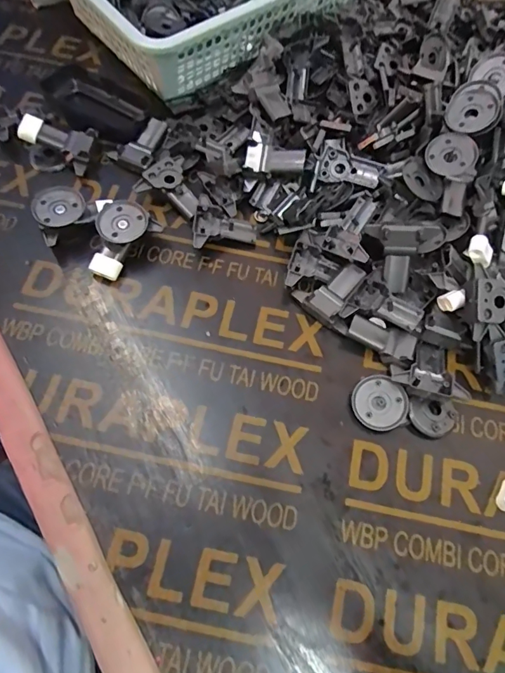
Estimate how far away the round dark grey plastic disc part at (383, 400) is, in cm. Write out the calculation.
Edge pixels: (350, 403), (409, 403)
Real size ≈ 4.7 cm
Size in pixels = 409 − 350 = 59 px
Focal length ≈ 450 px
Distance = focal length × real size ÷ size in pixels = 450 × 4.7 ÷ 59 = 35.8 cm
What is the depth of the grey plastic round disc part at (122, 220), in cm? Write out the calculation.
Edge pixels: (95, 222), (149, 222)
Real size ≈ 4.7 cm
Size in pixels = 149 − 95 = 54 px
Distance = focal length × real size ÷ size in pixels = 450 × 4.7 ÷ 54 = 39.2 cm
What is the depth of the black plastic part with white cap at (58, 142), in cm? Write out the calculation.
Edge pixels: (16, 132), (90, 157)
Real size ≈ 7.3 cm
Size in pixels = √((90 − 16)² + (157 − 132)²) = 78 px
Distance = focal length × real size ÷ size in pixels = 450 × 7.3 ÷ 78 = 42.1 cm
